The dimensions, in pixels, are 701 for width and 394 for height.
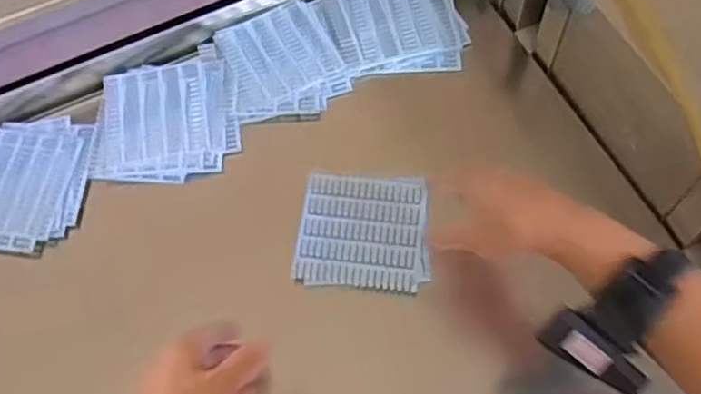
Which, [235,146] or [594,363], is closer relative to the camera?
[594,363]

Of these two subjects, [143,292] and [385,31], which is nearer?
[385,31]

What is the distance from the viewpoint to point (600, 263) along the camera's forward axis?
412mm

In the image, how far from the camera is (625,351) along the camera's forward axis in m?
0.407

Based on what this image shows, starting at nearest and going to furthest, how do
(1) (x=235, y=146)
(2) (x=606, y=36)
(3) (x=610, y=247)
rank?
(3) (x=610, y=247) < (2) (x=606, y=36) < (1) (x=235, y=146)

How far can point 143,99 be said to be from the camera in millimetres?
669

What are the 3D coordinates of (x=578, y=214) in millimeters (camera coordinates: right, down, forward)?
(146, 11, 417)

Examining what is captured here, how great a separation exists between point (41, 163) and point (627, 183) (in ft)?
1.870

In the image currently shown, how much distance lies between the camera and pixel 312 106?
0.663 m

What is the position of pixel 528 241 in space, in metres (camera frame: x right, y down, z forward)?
(0.120, 0.030, 0.440)

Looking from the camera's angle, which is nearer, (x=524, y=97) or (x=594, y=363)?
(x=594, y=363)

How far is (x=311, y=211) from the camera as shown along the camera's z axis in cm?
59.9

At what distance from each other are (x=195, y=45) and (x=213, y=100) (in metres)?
0.084

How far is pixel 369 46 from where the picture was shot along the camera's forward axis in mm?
687

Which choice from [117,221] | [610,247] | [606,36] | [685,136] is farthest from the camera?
[117,221]

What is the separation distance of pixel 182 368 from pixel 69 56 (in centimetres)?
38.4

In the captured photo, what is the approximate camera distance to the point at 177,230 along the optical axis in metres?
0.956

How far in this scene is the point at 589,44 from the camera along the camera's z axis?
1.933 feet

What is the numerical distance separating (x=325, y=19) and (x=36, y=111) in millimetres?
321

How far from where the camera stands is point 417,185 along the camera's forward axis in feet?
1.944

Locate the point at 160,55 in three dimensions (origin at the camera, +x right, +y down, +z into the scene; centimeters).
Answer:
(-20.5, -15.2, 70.8)

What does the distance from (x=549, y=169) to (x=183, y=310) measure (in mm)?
550

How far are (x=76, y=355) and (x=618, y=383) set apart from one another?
69.8 cm
